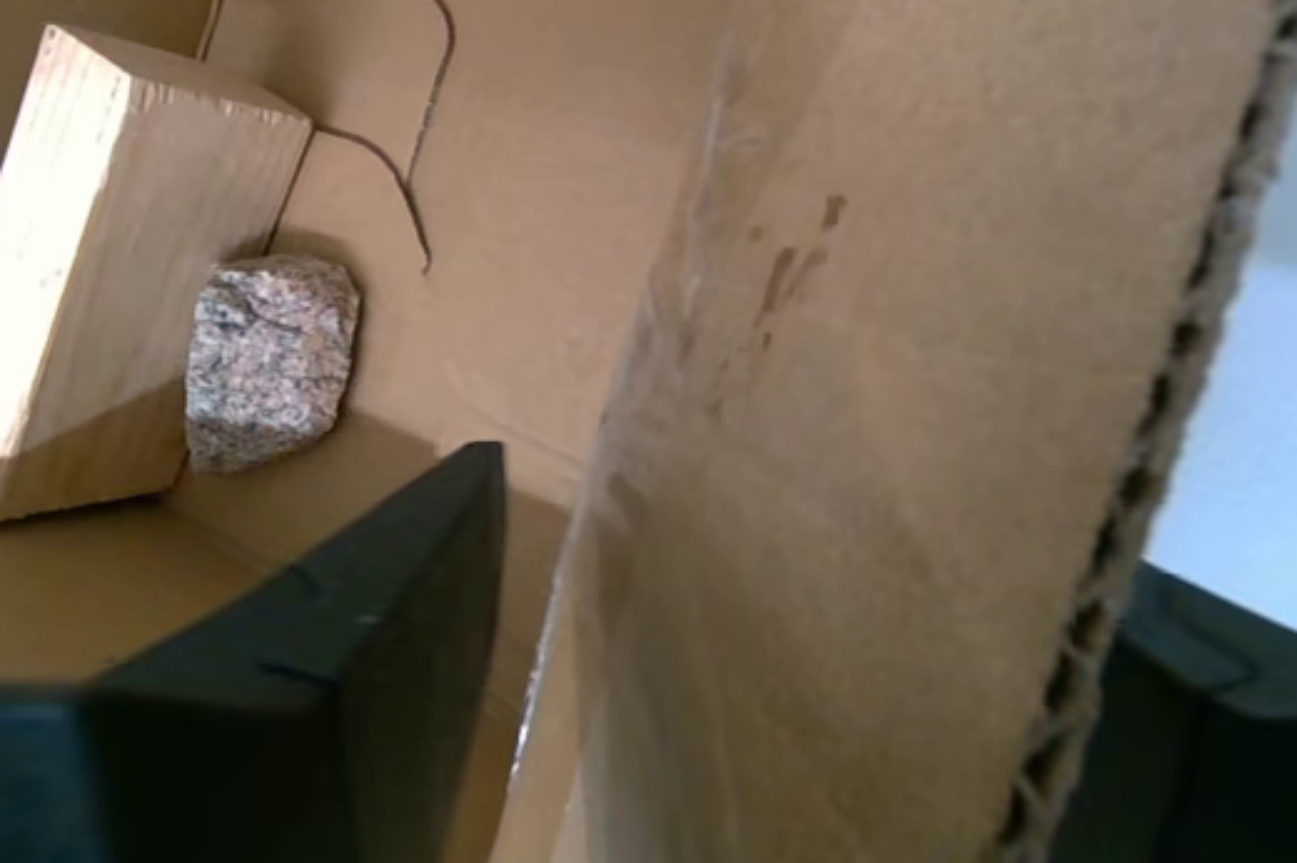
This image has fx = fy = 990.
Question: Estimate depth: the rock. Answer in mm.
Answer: about 254mm

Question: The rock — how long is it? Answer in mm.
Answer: about 57mm

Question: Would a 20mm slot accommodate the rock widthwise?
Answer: no

